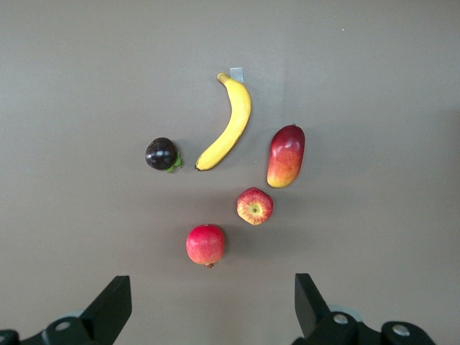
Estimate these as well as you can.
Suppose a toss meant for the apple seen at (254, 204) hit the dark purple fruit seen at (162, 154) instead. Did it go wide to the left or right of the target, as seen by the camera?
left

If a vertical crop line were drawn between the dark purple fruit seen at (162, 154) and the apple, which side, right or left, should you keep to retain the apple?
right

